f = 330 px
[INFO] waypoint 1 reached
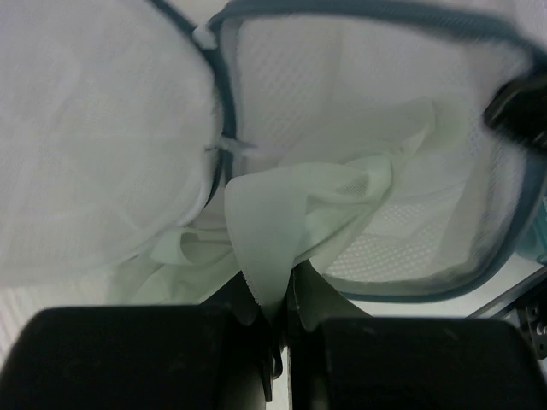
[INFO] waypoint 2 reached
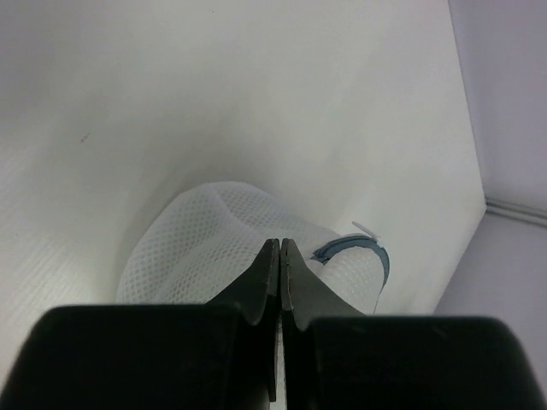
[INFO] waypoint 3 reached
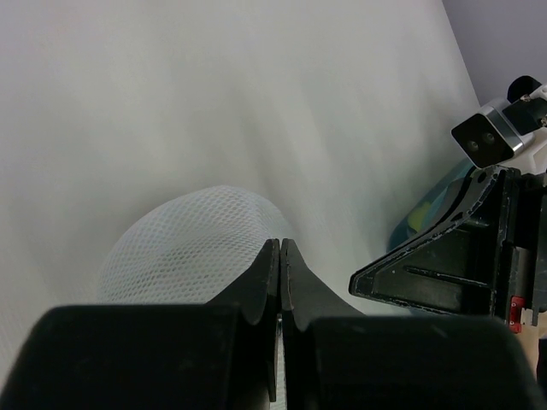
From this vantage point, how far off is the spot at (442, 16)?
I'd say 616 millimeters.
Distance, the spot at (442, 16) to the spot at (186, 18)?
Just about 509 millimeters.
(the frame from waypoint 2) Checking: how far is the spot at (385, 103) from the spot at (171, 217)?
Around 295 millimeters.
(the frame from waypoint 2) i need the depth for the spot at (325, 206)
It's roughly 379 millimeters from the lens.
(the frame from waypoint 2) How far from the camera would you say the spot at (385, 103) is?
Depth: 404 millimeters.
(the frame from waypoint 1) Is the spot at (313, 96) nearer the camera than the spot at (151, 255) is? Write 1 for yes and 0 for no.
0
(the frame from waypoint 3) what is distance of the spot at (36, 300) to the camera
Roughly 251 millimeters from the viewpoint.
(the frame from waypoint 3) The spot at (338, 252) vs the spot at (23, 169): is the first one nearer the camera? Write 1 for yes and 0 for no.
0
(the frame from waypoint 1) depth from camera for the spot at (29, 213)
Roughly 179 millimeters from the viewpoint.
